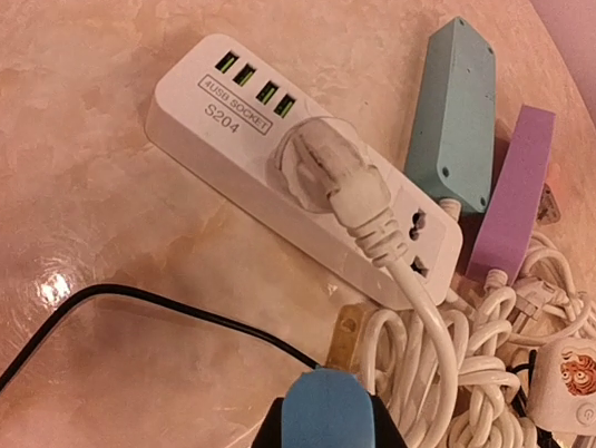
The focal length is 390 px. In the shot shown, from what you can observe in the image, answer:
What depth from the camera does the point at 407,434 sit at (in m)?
0.159

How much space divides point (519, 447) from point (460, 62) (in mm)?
251

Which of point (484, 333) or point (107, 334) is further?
point (484, 333)

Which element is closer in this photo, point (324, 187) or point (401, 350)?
point (324, 187)

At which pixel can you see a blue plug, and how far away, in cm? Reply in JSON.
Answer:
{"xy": [325, 439], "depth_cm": 6.3}

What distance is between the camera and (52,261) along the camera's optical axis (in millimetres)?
135

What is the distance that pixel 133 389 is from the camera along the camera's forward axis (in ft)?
0.459

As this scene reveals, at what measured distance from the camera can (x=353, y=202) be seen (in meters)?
0.121

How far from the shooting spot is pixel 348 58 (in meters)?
0.231

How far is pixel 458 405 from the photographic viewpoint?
0.643 feet

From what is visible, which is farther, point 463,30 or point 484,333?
point 463,30

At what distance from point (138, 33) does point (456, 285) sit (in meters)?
0.234

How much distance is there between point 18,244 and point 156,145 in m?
0.073

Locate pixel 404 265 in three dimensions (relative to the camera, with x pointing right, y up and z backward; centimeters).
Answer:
(3.6, -1.4, -12.8)

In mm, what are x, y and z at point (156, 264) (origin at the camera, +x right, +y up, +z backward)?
(-58, -17, -155)

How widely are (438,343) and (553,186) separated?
300 mm

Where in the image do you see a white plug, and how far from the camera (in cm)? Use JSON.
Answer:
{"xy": [336, 172], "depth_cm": 11.9}

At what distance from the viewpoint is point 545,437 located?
0.759 ft

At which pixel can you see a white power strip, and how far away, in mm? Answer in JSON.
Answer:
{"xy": [255, 177], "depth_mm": 150}

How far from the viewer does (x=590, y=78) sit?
47.1cm
